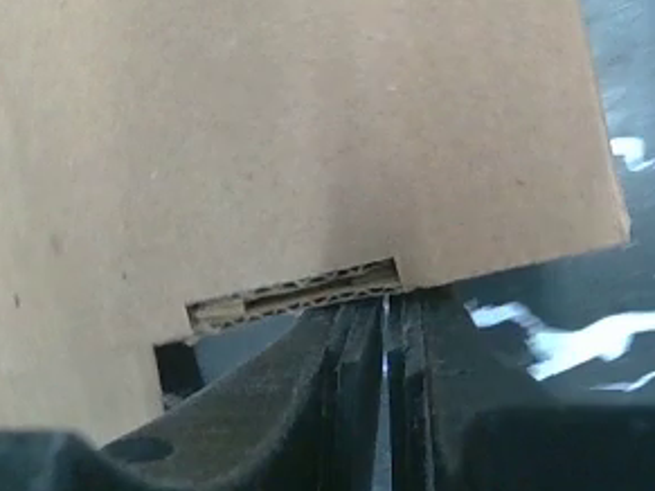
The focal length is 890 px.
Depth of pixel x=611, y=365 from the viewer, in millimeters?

It's about 178 millimeters away.

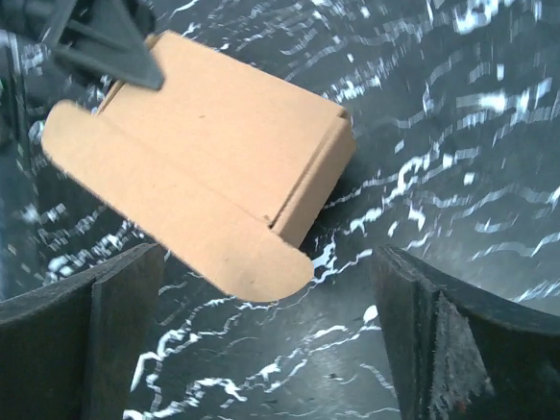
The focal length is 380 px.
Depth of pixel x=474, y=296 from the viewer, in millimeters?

It's about 88 millimeters away.

